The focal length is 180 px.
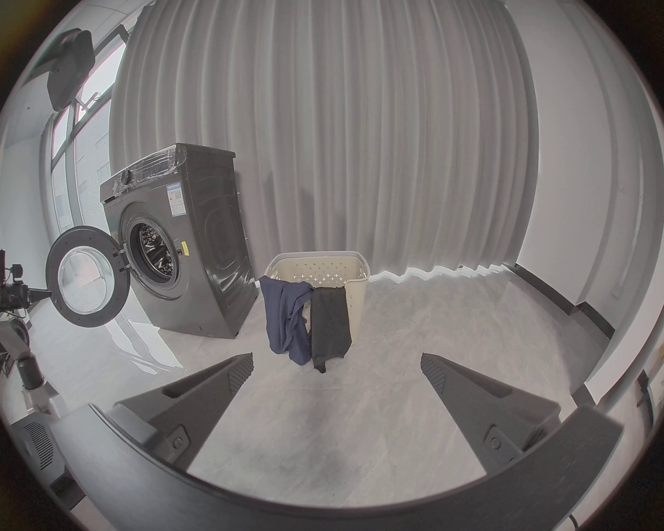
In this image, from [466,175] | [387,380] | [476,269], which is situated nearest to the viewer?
[387,380]

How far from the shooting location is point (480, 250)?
1.173 meters

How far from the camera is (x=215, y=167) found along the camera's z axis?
604 millimetres

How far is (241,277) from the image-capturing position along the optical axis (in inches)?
34.42

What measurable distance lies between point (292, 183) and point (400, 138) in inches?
27.07

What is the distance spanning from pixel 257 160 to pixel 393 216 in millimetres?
891

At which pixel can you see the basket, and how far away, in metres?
(326, 273), 0.838 metres

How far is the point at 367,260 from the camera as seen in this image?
3.915ft

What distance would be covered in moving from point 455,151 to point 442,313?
0.988 m

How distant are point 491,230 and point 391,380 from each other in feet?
4.411

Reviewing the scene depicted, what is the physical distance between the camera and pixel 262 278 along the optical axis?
584 millimetres

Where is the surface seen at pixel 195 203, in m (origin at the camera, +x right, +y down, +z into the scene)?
(-0.478, -0.215, 0.512)

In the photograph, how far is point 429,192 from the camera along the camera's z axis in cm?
101.6

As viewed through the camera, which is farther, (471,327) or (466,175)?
(466,175)

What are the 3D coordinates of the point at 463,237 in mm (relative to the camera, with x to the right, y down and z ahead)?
(955, -200, 1127)

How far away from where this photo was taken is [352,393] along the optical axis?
1.824 ft

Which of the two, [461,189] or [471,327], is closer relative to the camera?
[471,327]

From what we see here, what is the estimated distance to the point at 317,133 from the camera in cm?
82.4
